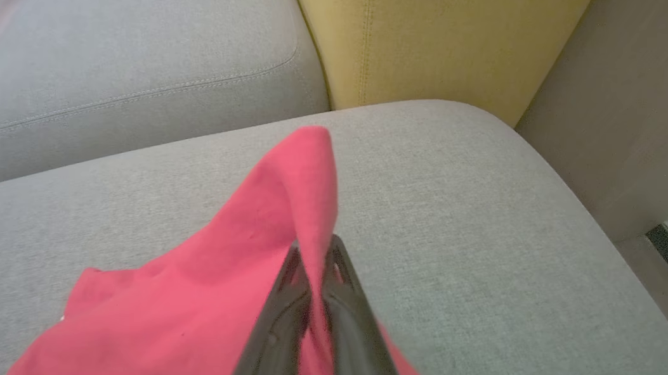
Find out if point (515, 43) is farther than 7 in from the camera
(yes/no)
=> Yes.
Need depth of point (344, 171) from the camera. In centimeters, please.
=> 27.7
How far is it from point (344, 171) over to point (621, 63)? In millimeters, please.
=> 385
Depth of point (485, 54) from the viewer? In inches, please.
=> 16.1
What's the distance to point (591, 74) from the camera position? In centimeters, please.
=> 43.9
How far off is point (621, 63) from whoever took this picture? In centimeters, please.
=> 40.0
